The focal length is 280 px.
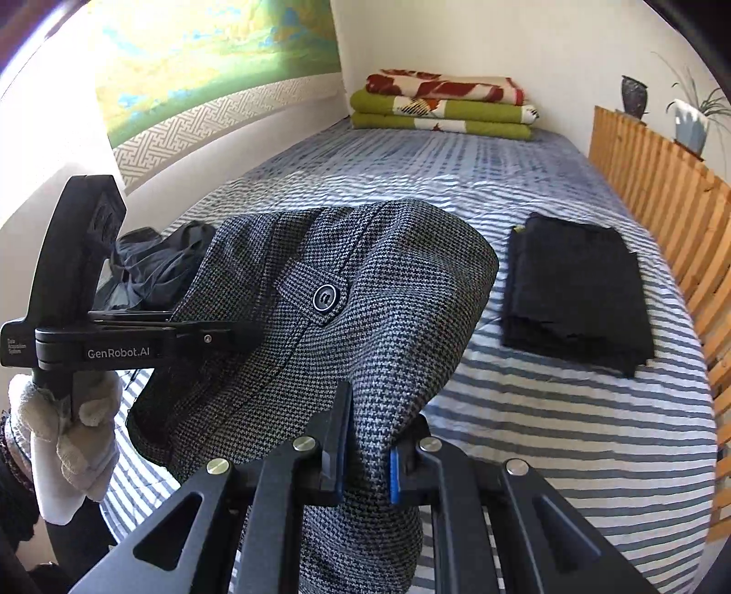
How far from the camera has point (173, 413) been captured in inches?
5.26

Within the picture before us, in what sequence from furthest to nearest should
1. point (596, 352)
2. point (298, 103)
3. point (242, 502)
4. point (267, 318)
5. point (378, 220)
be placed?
point (298, 103) → point (596, 352) → point (267, 318) → point (378, 220) → point (242, 502)

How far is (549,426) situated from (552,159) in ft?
3.132

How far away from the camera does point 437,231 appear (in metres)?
0.117

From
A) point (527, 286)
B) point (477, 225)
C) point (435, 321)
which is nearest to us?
point (435, 321)

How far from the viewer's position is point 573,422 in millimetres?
205

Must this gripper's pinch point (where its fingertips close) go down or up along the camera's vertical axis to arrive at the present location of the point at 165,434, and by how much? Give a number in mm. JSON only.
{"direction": "down", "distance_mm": 34}

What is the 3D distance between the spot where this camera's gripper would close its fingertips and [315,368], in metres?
0.028

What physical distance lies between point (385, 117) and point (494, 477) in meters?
1.379

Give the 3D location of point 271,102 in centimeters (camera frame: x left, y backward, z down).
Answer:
(33.8, -75.4, -77.1)

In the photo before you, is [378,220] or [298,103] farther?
[298,103]

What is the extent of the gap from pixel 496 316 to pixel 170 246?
1.708 ft

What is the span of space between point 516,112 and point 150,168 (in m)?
1.237

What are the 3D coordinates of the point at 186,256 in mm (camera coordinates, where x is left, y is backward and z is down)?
(298, -393, -102)

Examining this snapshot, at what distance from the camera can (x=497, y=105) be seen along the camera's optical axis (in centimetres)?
78.3

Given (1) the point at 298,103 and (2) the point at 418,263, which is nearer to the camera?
(2) the point at 418,263

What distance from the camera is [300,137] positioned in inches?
38.59

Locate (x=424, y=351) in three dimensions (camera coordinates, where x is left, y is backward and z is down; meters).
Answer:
(-0.019, -0.092, 0.011)

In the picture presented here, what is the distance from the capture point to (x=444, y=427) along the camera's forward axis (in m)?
0.237

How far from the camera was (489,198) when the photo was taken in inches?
19.70

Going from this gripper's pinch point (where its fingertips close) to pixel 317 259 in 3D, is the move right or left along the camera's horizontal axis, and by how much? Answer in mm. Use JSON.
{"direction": "left", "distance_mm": 28}

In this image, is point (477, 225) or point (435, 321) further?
point (477, 225)

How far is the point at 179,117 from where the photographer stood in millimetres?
507

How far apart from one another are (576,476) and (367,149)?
3.344 feet

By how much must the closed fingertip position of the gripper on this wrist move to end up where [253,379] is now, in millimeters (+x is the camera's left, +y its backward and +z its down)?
(61, -12, -3)

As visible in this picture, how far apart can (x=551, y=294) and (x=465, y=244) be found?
223mm

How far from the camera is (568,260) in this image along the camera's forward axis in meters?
0.295
